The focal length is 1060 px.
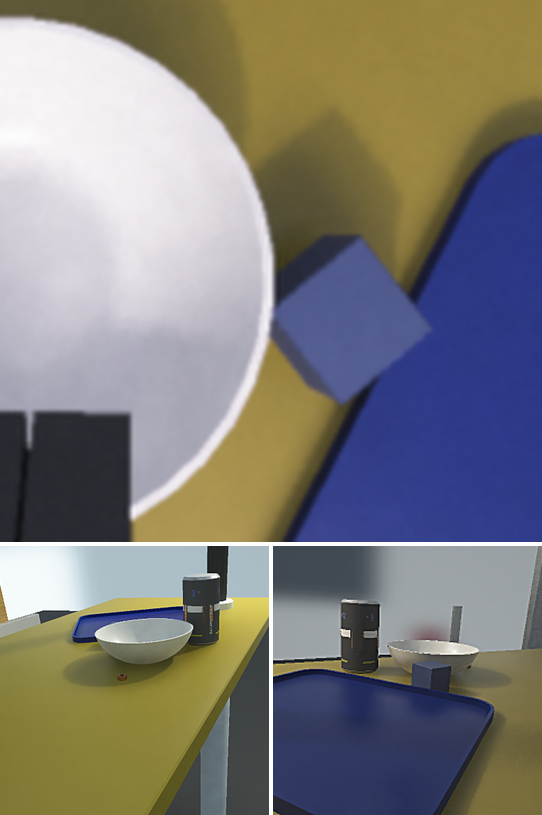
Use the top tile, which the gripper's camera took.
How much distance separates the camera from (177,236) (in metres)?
0.368

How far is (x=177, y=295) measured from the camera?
1.213 feet

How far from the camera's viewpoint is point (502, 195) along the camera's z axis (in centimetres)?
41.2

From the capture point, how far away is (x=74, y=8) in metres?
0.371

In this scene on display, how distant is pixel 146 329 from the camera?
0.373 metres

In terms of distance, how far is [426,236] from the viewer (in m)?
0.408
